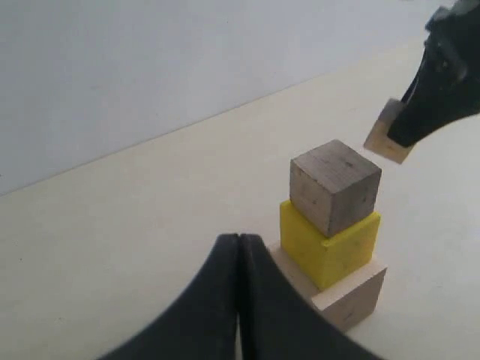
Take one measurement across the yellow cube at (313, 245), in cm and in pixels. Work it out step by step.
True size ~ 8.3 cm
Opposite edges: (281, 241), (372, 254)
Apparent size = sqrt((372 - 281)**2 + (254 - 241)**2) = 92 px
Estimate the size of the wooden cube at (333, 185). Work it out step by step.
True size ~ 7.4 cm
Opposite edges: (295, 207), (373, 163)
Apparent size = sqrt((373 - 295)**2 + (207 - 163)**2) = 90 px
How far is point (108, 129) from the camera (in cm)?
63.0
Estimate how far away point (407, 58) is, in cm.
83.5
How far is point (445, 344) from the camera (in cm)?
36.3
